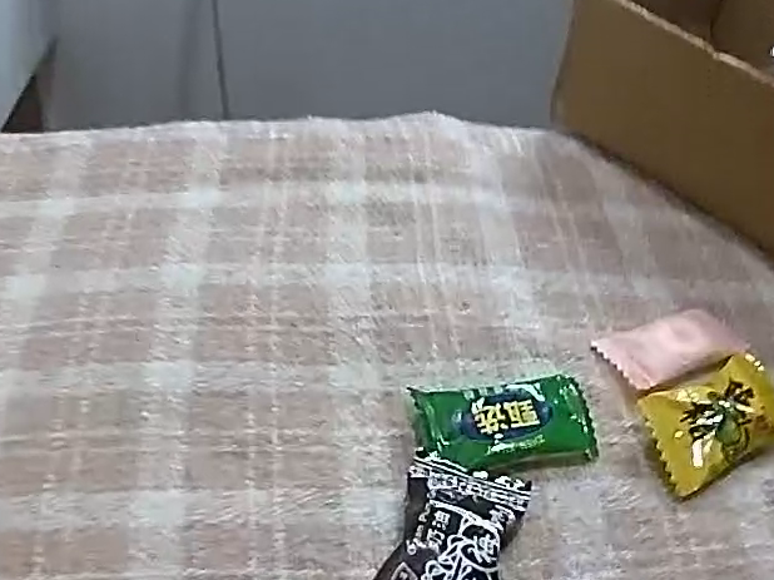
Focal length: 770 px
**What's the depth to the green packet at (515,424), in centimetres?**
18.9 centimetres

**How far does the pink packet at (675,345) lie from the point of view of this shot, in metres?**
0.216 metres

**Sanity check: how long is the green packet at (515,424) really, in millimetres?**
45 millimetres

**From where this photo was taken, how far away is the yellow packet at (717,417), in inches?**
7.7 inches

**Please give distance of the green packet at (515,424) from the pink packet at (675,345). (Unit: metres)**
0.061 metres

